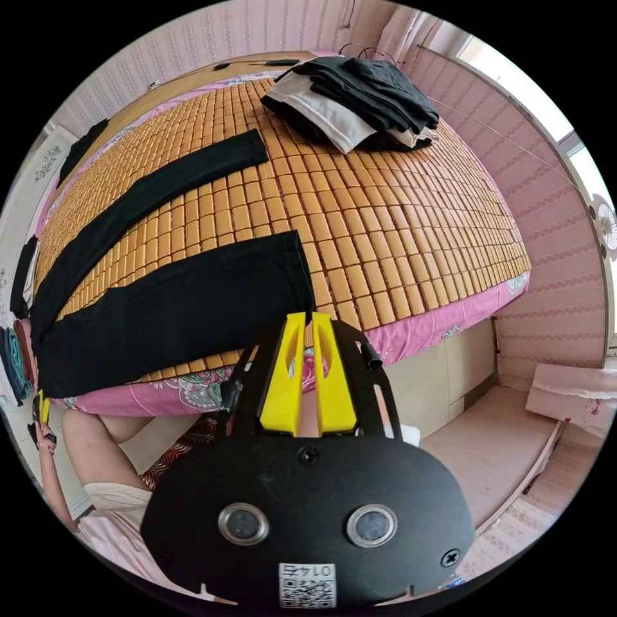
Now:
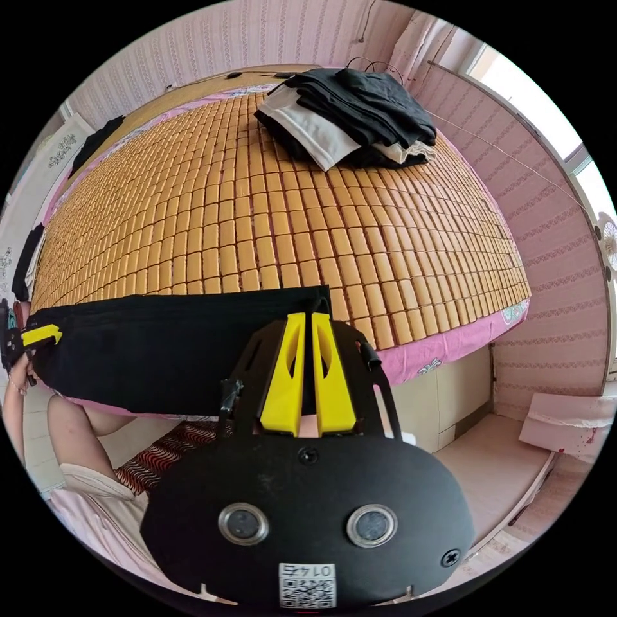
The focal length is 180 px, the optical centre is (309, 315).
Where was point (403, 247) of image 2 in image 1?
[422, 224]
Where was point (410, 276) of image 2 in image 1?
[431, 249]
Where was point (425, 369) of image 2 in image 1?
[447, 335]
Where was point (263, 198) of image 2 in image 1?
[289, 179]
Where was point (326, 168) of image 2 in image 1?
[345, 151]
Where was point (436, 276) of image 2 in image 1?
[451, 249]
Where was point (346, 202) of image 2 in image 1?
[368, 183]
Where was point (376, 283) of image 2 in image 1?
[403, 256]
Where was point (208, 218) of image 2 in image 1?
[235, 200]
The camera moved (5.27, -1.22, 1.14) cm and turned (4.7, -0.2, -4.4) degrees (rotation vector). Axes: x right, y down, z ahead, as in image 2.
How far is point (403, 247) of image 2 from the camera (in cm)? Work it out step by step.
In image 1: (422, 224)
Lens distortion: too large to triangulate
Depth ~ 22.6 cm
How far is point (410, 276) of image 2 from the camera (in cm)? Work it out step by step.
In image 1: (431, 249)
Lens distortion: too large to triangulate
Depth ~ 22.1 cm
